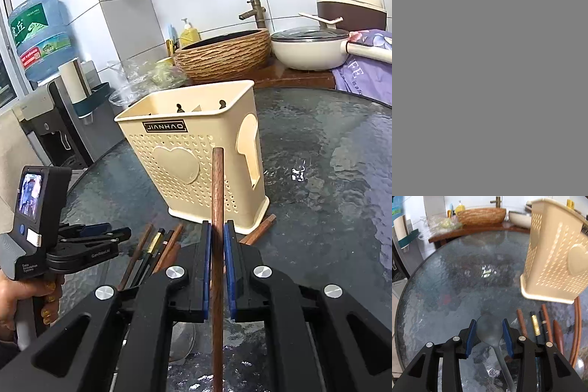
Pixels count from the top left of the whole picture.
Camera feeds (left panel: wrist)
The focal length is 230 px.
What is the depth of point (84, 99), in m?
0.76
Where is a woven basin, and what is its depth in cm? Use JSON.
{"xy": [224, 54], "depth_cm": 70.1}
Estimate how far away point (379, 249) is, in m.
0.18
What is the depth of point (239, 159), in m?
0.20
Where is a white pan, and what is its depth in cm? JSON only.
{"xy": [309, 50], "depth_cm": 58.8}
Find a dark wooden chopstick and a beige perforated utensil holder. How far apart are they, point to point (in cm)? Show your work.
Dark wooden chopstick: at (218, 181), depth ≈ 12.1 cm
Beige perforated utensil holder: at (193, 151), depth ≈ 20.6 cm
Gap across the image ≈ 3.0 cm
Depth gap = 20.6 − 12.1 = 8.5 cm
Distance = √(gap across the image² + depth gap²) = √(3.0² + 8.5²) = 9.0 cm
